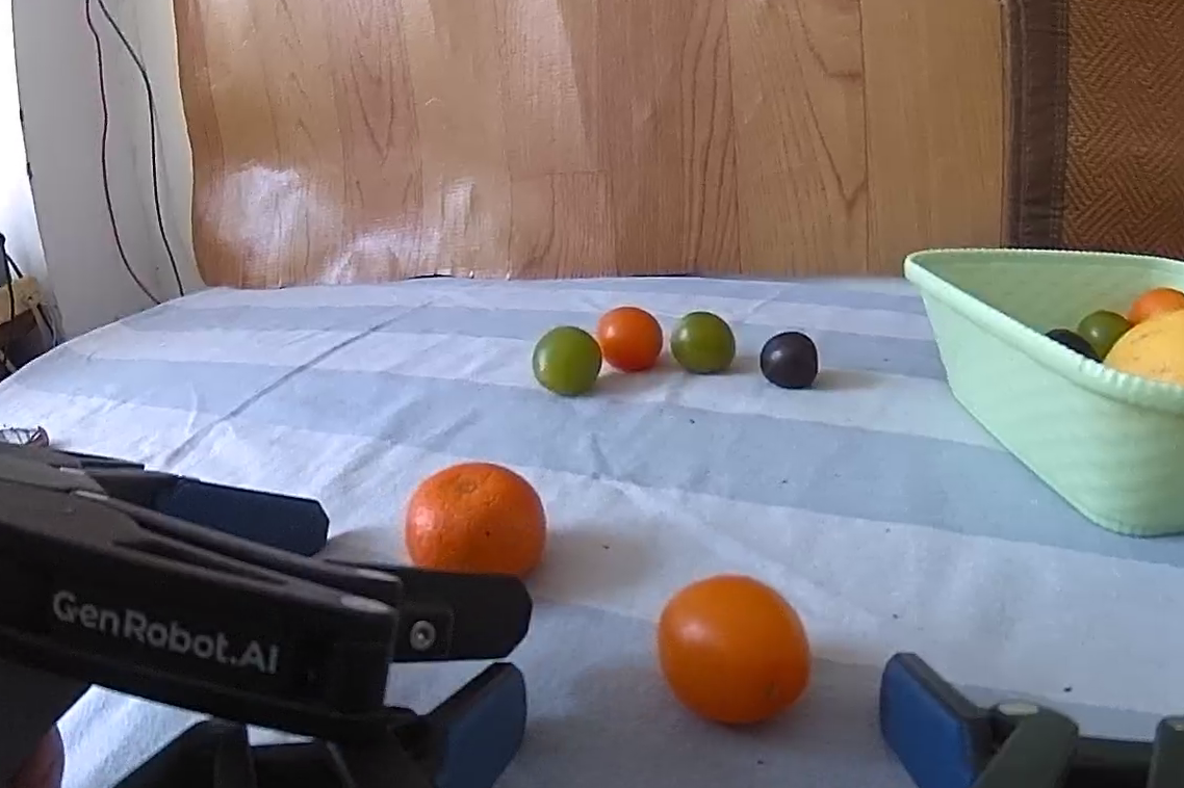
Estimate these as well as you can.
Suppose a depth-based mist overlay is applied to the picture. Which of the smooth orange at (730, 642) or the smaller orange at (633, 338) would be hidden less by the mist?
the smooth orange

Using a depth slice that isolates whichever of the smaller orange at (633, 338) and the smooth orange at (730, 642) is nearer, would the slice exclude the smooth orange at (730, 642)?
no

